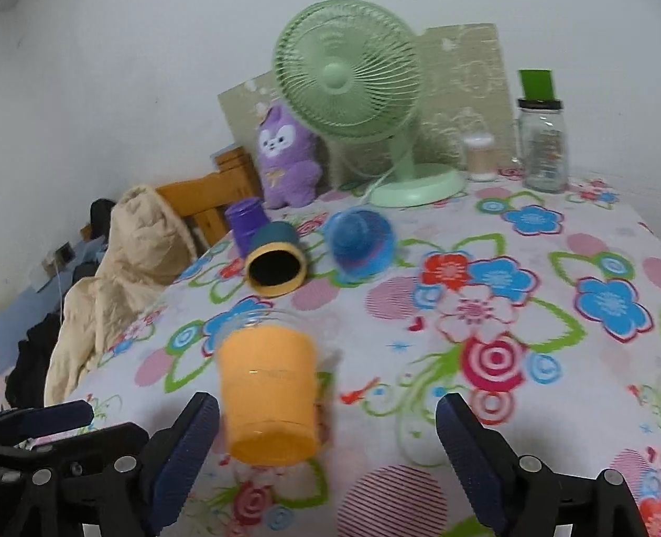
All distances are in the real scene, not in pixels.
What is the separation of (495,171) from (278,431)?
1.721 feet

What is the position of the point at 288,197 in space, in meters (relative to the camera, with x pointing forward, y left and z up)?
(0.620, 0.082, 0.140)

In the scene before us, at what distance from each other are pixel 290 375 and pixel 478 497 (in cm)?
12.8

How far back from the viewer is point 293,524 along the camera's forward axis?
0.138 meters

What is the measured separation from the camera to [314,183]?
615 millimetres

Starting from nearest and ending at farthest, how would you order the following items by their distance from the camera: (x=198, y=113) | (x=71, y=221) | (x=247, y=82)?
1. (x=247, y=82)
2. (x=198, y=113)
3. (x=71, y=221)

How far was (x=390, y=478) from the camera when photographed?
0.150 metres

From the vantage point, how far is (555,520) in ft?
0.134

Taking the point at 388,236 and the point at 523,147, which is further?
the point at 523,147

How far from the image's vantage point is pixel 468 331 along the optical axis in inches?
9.00

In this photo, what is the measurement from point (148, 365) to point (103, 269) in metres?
0.593

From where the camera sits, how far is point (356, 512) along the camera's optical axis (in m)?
0.137

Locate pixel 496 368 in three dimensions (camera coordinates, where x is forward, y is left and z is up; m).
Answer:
(0.191, -0.114, -0.065)

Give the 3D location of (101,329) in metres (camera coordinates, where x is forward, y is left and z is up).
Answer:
(0.476, 0.419, -0.097)

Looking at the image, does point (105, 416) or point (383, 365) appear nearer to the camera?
point (383, 365)

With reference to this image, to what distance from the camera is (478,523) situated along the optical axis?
0.363 ft

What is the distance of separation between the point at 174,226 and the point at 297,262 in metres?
0.614

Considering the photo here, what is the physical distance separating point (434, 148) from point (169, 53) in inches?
26.79

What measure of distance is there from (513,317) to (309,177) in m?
0.469

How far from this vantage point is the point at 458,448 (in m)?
0.085

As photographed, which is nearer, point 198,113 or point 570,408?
point 570,408

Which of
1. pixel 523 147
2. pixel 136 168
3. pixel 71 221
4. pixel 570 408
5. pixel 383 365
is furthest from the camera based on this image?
pixel 71 221

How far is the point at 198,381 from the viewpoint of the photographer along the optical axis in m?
0.270
